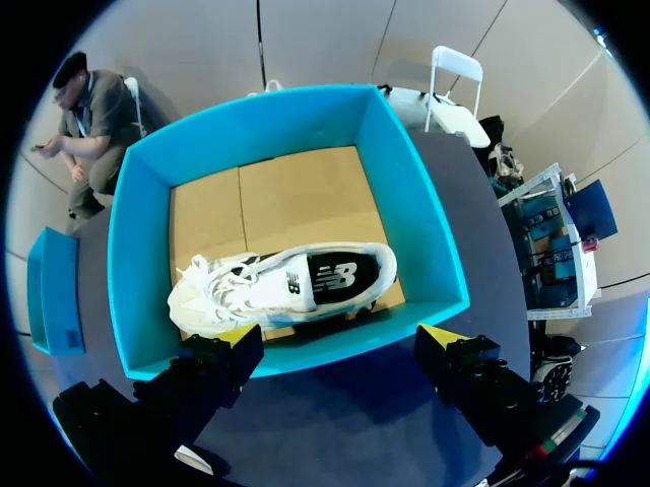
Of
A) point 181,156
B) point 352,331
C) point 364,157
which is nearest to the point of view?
point 352,331

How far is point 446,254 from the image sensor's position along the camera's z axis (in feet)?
0.636

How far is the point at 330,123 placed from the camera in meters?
0.286

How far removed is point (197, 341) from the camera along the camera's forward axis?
7.1 cm

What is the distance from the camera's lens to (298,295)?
0.187m

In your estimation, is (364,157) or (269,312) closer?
(269,312)

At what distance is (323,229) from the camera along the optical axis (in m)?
0.316

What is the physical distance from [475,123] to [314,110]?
1.318m

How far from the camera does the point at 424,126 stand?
150.3 centimetres

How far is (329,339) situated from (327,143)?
303mm

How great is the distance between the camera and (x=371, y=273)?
9.96 inches

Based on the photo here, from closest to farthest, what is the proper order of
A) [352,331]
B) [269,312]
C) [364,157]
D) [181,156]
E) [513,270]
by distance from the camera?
[269,312], [352,331], [181,156], [364,157], [513,270]

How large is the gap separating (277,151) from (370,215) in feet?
0.611

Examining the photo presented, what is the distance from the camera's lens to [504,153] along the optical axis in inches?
47.68

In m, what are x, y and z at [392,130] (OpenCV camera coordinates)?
(0.065, -0.146, 0.227)

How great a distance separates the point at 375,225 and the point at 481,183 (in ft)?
1.010

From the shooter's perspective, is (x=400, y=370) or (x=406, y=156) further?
(x=400, y=370)

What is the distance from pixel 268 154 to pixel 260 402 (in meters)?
0.394

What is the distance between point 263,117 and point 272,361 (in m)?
0.289

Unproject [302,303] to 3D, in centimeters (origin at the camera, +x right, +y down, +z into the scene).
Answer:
(-3.3, 4.9, 18.6)

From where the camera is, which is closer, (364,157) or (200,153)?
(200,153)

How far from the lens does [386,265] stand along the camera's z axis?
189mm

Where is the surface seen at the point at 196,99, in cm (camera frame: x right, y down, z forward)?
(-92.8, -97.4, 89.5)
